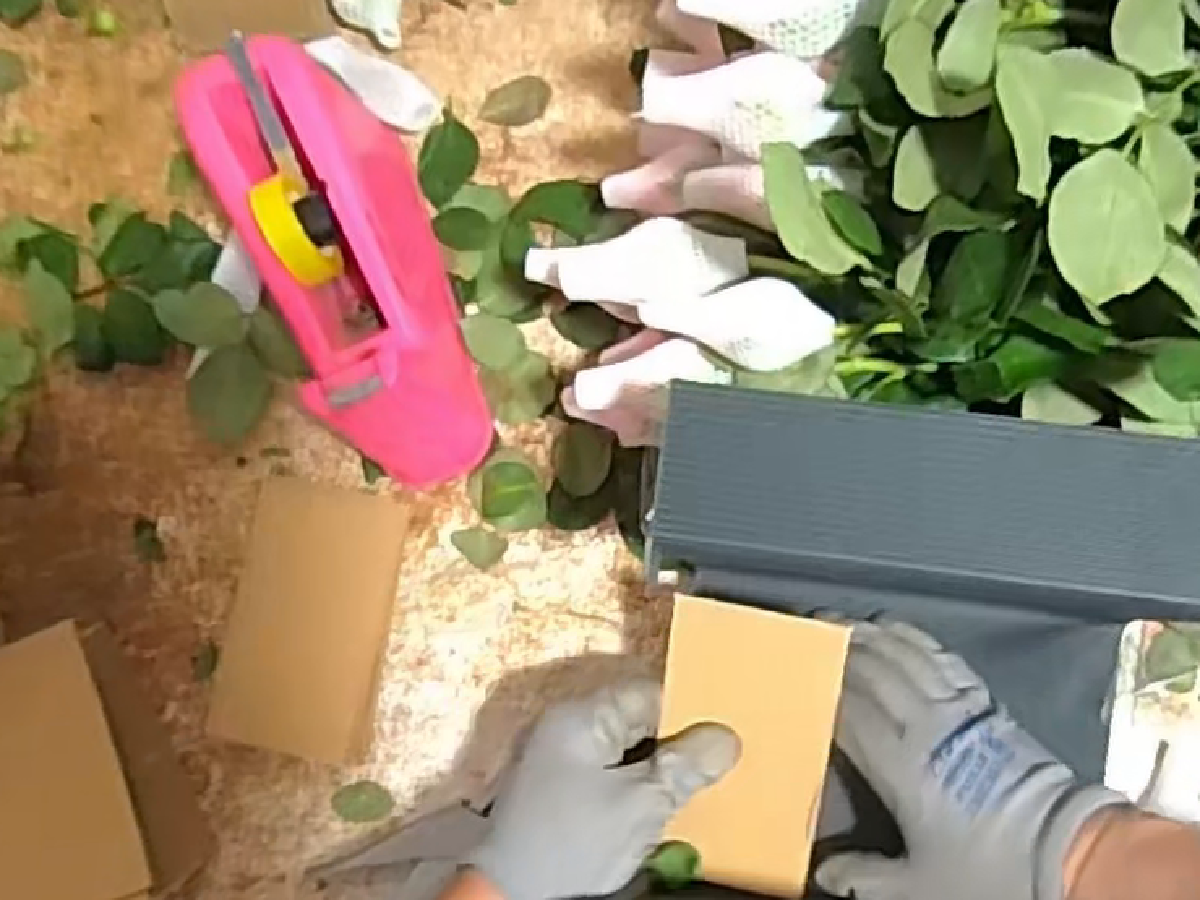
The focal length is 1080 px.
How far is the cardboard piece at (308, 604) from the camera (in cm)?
58.7
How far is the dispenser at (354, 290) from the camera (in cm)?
54.5
